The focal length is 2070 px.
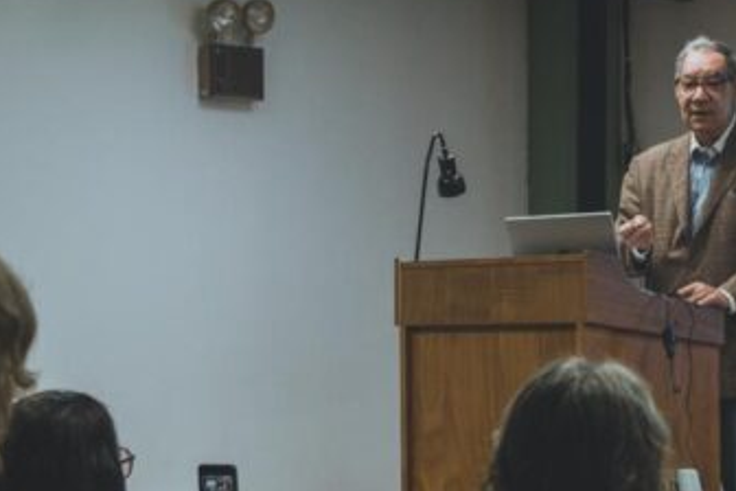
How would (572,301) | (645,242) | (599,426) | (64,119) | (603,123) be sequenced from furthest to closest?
(603,123) > (64,119) > (645,242) > (572,301) > (599,426)

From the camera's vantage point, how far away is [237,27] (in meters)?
7.93

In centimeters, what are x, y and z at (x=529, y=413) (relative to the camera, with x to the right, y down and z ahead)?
(20, 21, 261)

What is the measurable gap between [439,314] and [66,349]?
124 inches

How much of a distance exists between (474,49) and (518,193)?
660 millimetres

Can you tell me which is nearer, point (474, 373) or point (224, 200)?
point (474, 373)

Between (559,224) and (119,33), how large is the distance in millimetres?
3425

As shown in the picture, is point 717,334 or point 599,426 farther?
point 717,334

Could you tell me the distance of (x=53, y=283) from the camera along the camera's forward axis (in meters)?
7.35

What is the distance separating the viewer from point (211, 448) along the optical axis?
7.84 meters

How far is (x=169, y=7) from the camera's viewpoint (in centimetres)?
777

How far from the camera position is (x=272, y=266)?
8.10 meters

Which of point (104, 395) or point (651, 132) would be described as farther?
point (651, 132)

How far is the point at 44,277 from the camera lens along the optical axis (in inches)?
288

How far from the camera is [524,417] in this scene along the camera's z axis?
261 cm

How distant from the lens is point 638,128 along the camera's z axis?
8.94 m

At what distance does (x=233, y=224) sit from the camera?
7.96 metres

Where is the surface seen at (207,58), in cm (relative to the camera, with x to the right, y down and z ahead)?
(-61, -71, 782)

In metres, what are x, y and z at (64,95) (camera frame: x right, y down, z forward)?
(-1.09, -0.54, 7.42)

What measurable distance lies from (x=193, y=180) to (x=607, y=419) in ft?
17.6

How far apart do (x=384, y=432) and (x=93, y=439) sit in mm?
5851

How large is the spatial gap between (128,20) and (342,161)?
1.17m

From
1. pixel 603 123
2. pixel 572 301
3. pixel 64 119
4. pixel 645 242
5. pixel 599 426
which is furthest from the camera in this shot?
pixel 603 123
